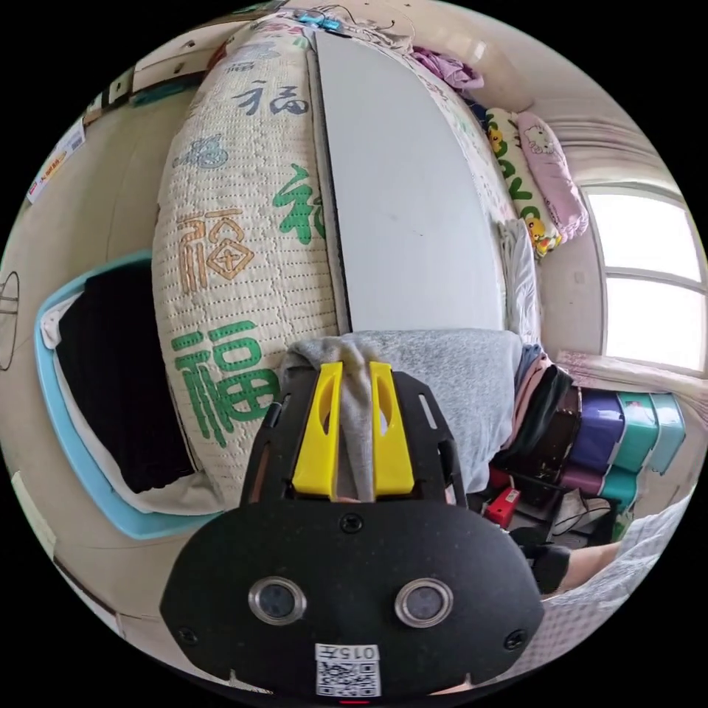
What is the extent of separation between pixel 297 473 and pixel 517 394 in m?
0.649

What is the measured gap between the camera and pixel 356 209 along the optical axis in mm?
166

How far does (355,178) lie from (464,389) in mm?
279

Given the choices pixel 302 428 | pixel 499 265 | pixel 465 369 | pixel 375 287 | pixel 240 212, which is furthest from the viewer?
pixel 499 265

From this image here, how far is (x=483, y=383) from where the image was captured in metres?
0.282

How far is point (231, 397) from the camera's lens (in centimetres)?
13.7

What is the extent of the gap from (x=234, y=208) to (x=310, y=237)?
72 mm

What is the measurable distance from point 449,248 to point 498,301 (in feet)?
0.724

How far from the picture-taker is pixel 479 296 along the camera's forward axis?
1.039 ft

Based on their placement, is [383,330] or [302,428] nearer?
[302,428]

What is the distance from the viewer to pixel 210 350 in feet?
0.420

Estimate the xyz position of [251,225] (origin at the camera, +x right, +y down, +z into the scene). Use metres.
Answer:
(-0.085, -0.109, 0.132)

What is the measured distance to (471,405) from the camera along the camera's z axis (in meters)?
0.265

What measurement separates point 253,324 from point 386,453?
5.09 inches

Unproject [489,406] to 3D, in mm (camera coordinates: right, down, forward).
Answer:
(225, 77, 304)

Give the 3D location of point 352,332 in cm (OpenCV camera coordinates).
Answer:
(-0.4, -2.6, 18.2)

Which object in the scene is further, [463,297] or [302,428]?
[463,297]

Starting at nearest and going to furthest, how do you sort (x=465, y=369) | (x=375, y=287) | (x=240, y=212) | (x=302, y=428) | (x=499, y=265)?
(x=302, y=428)
(x=240, y=212)
(x=375, y=287)
(x=465, y=369)
(x=499, y=265)

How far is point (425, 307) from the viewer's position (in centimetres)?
23.2

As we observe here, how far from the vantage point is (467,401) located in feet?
0.847

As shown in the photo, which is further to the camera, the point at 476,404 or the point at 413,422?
the point at 476,404

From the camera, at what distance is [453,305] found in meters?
0.264

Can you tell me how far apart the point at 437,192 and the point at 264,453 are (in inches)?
14.69
